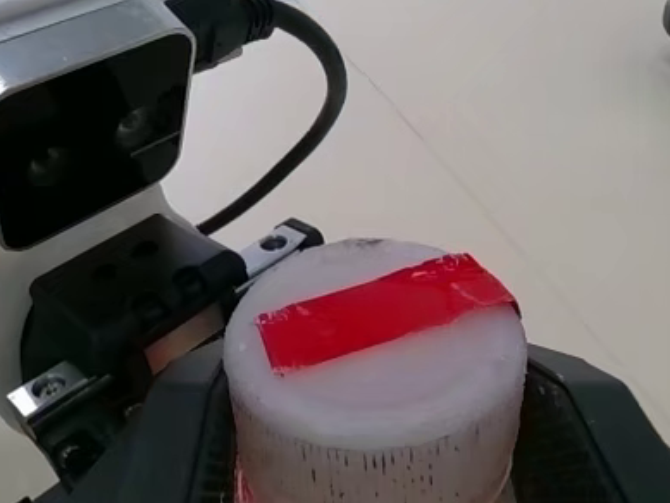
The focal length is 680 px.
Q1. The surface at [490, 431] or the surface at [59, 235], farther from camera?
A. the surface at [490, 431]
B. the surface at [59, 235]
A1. B

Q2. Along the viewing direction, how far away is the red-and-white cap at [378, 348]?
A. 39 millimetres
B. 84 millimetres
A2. B

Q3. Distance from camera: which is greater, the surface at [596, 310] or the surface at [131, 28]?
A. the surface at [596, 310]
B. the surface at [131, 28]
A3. A

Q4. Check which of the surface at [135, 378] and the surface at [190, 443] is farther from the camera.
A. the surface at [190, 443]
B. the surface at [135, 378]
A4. B

